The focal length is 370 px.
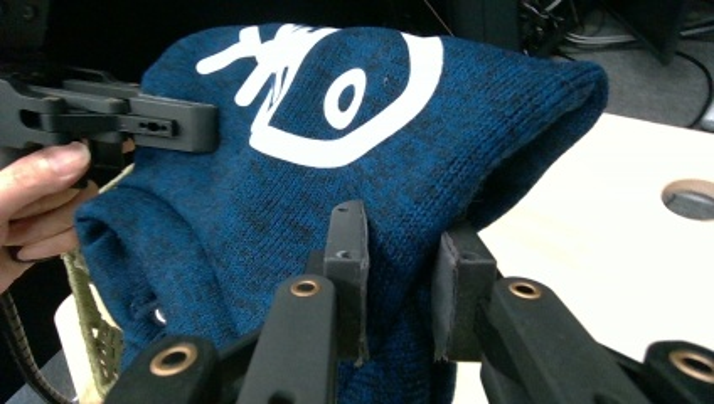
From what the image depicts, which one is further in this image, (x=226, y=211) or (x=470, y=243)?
(x=226, y=211)

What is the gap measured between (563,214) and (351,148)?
0.311 meters

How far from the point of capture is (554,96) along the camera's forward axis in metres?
0.076

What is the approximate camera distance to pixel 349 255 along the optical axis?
73mm

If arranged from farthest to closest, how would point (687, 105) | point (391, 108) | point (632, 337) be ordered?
1. point (687, 105)
2. point (632, 337)
3. point (391, 108)

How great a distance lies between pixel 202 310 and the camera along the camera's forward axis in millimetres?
125

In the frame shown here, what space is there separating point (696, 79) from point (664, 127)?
125.2 centimetres

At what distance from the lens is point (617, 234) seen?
12.60 inches

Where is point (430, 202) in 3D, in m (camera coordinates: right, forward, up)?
(0.016, 0.082, 0.000)

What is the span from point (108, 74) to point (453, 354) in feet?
0.802

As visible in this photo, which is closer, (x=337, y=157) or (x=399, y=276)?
(x=399, y=276)

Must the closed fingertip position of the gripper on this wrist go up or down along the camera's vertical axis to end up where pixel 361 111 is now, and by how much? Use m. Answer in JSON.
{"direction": "up", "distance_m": 0.035}

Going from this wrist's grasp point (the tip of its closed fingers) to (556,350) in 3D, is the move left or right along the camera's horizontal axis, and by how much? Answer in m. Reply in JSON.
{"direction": "right", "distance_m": 0.020}

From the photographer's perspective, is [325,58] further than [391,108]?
Yes

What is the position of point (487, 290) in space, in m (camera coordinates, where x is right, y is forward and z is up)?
(0.026, 0.072, -0.017)

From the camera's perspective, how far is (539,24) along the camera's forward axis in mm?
1404

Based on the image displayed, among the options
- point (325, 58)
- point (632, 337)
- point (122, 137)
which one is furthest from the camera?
point (632, 337)

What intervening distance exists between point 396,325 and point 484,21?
142.9 centimetres

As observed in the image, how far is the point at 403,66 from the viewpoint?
4.02 inches

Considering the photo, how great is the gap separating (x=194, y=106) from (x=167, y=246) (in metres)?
0.069

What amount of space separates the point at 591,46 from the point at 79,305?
72.55 inches

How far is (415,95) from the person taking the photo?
0.310 ft

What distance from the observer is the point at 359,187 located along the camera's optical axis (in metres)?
0.101

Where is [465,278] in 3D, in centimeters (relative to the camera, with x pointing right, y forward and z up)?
(2.1, 7.2, -1.5)

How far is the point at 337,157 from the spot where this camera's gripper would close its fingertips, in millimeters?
26

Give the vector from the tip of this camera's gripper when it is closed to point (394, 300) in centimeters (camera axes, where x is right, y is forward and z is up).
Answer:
(0.0, -2.5, -1.7)

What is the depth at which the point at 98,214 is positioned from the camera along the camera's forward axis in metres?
0.165
